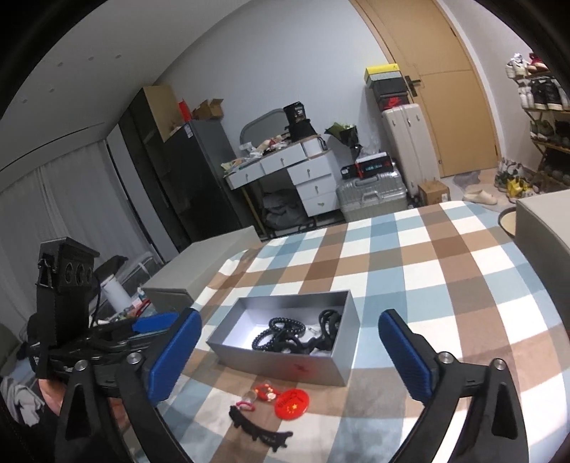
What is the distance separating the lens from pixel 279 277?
47.5cm

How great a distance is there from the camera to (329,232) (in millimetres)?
586

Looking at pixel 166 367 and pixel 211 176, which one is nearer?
pixel 166 367

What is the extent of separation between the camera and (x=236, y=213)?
2.138 metres

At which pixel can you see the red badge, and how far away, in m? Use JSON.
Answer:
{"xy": [292, 403], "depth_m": 0.185}

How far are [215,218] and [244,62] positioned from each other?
1754 millimetres

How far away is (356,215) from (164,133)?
221.6cm

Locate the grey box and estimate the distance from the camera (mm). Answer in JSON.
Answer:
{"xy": [282, 363], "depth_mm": 205}

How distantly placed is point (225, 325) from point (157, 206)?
9.380ft

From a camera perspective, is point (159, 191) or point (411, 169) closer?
point (411, 169)

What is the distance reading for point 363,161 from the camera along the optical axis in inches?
52.15

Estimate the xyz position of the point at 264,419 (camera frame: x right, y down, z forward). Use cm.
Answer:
(-2.5, 21.1, 18.0)

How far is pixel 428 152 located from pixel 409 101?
437 mm

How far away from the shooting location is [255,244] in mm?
778

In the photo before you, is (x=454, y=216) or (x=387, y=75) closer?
(x=454, y=216)

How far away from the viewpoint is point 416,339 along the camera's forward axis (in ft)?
0.238

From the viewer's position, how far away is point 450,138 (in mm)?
1500

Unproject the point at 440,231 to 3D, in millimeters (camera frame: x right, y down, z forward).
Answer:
(310, -6, 359)

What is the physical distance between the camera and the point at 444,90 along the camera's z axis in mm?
1308
